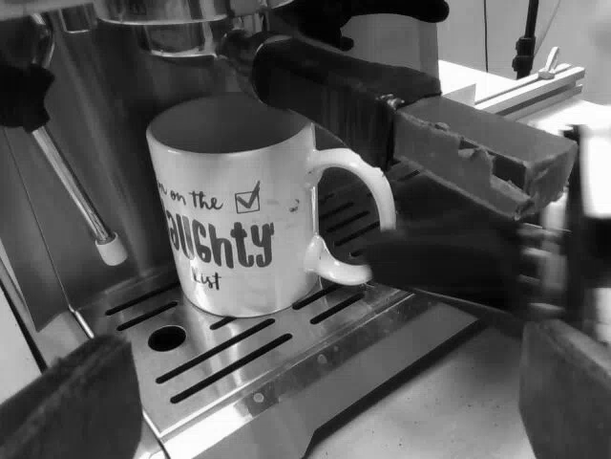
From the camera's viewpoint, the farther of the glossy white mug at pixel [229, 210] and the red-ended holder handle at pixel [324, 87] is the glossy white mug.
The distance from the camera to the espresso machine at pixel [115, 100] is twenty-eight centimetres.
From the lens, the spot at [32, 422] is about nine centimetres away.
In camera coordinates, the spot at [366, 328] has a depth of thirty centimetres.
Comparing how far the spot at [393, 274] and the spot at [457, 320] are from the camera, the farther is the spot at [457, 320].
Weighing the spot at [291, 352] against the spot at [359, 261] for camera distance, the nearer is the spot at [291, 352].
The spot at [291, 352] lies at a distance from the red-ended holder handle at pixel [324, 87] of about fourteen centimetres.
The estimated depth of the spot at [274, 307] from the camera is thirty-one centimetres.
